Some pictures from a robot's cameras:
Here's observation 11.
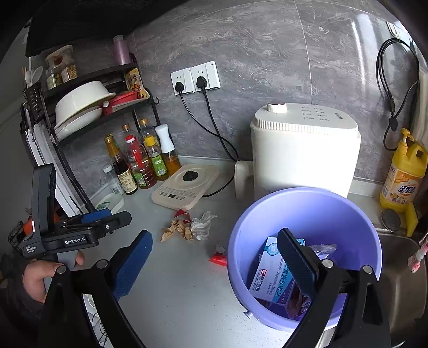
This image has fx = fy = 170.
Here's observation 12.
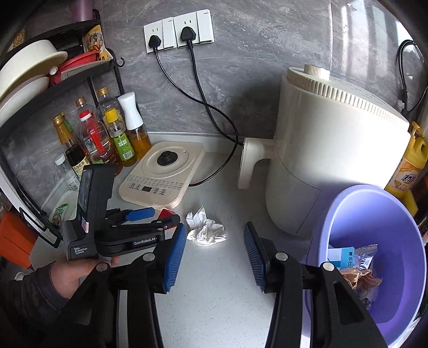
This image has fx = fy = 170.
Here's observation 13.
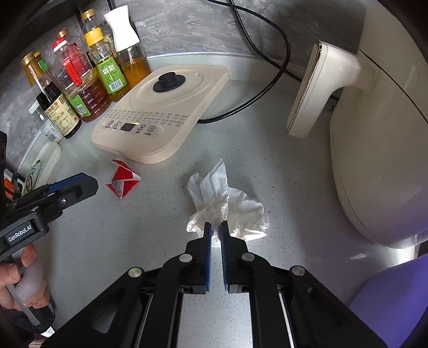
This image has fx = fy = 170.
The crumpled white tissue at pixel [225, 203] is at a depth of 14 centimetres.
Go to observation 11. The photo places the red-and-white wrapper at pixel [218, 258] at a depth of 30 centimetres.
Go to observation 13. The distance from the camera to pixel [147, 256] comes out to 14 centimetres.
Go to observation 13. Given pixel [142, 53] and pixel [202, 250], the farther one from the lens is pixel [142, 53].
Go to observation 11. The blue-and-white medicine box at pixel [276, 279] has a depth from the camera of 20 centimetres.
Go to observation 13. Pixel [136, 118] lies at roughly 20 centimetres from the camera.
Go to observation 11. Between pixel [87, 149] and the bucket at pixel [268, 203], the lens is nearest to the bucket at pixel [268, 203].
